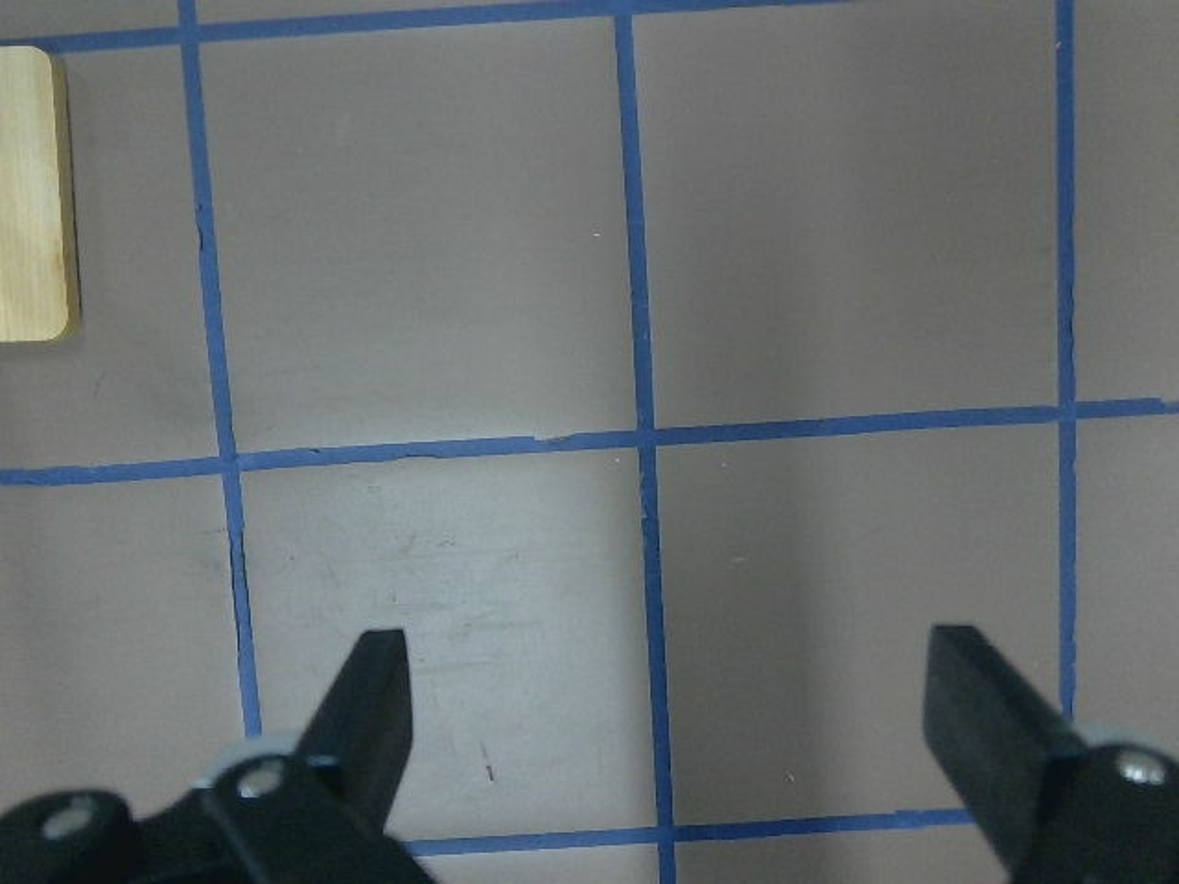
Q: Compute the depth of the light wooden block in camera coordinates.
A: 0.483 meters
